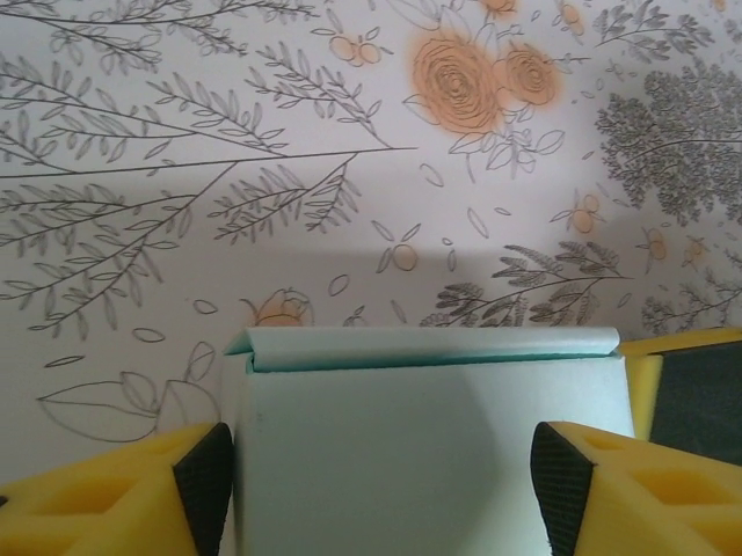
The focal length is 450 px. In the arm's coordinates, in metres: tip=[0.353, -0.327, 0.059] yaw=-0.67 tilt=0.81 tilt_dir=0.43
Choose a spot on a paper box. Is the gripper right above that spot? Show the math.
Paper box: pixel (383, 439)
Spot straight below the gripper: (383, 443)
Error right in the picture ≈ -0.002 m
Error up in the picture ≈ 0.001 m
Picture right, in the arm's axes = (cos(yaw), sin(yaw)) = (cos(-0.67), sin(-0.67)) = (0.784, -0.621)
Picture up, in the arm's axes = (-sin(yaw), cos(yaw)) = (0.621, 0.784)
Move = error right × picture right + error up × picture up = -0.002 × (0.784, -0.621) + 0.001 × (0.621, 0.784) = (-0.001, 0.002) m
Target = tip + move = (0.353, -0.327) + (-0.001, 0.002) = (0.352, -0.325) m
Length of the move = √((-0.001)² + 0.002²) = 0.002 m
Lined up (within 0.02 m)? 0.002 < 0.02, so yes
